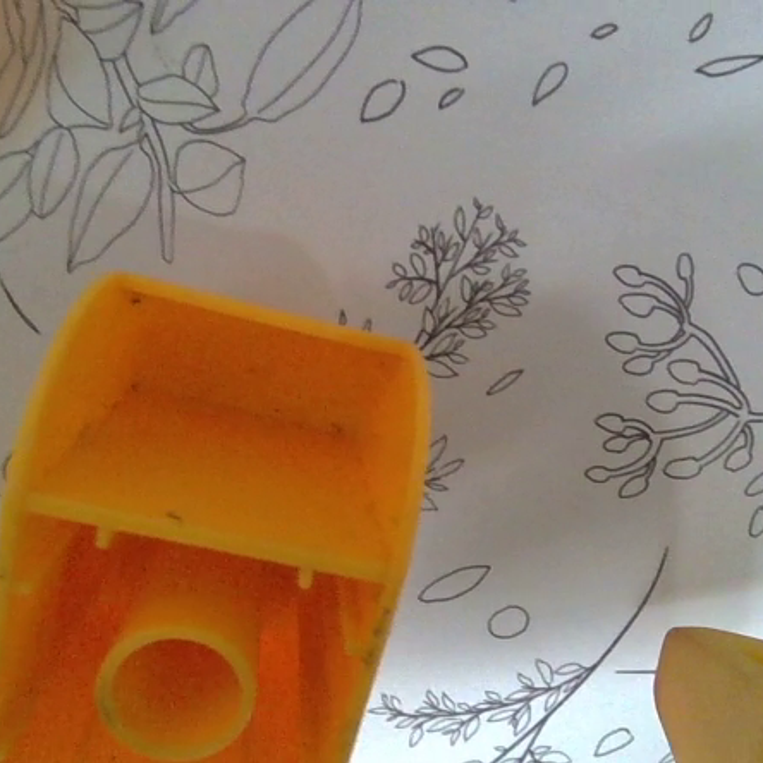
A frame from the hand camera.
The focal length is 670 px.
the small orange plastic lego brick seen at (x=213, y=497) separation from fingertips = 4.4 cm
